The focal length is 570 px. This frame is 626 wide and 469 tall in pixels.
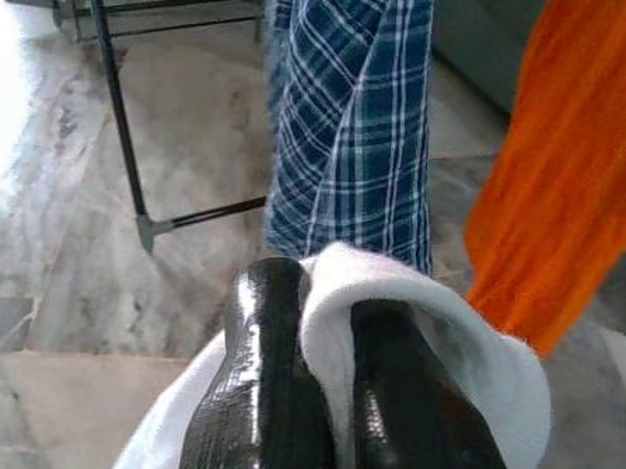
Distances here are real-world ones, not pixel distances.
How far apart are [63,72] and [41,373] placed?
74.0 cm

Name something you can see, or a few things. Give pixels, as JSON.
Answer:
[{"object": "white cloth garment", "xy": [444, 343]}]

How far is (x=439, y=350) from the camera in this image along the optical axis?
3.17 inches

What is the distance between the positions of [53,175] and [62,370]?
404 millimetres

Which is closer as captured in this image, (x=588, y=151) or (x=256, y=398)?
(x=256, y=398)

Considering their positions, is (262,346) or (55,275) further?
(55,275)

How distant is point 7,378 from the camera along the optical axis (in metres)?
0.749

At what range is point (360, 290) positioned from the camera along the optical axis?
0.071 metres

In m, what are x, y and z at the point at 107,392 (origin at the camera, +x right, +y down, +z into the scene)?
(-0.284, 0.218, 0.760)

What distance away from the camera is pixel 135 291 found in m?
0.874

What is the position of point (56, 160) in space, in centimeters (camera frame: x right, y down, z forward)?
(-48.1, -13.9, 104.5)

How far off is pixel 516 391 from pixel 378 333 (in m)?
0.026

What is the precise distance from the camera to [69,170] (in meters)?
1.029

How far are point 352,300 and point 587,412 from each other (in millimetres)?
921

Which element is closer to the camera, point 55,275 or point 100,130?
point 55,275

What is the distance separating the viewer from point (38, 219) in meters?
0.941

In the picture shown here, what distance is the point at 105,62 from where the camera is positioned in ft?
2.601

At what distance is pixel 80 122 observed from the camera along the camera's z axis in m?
1.126
